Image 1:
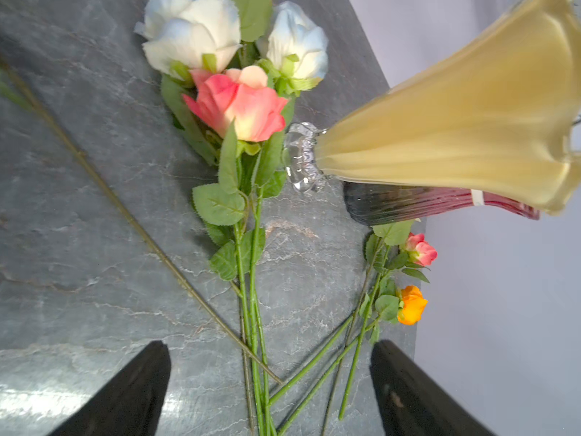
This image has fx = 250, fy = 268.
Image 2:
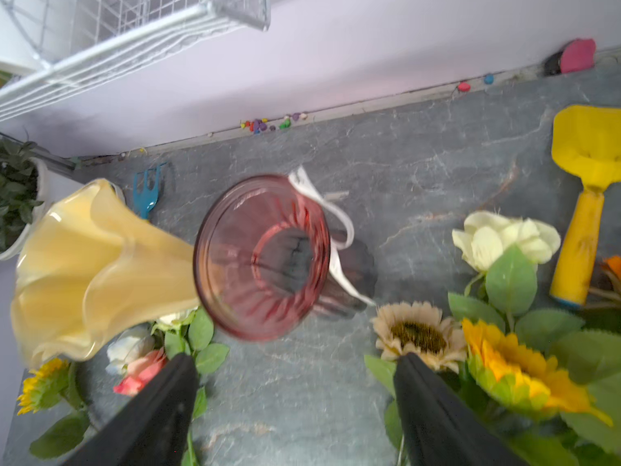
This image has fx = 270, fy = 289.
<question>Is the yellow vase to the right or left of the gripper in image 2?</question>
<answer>Left</answer>
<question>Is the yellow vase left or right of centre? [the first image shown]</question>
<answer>Right</answer>
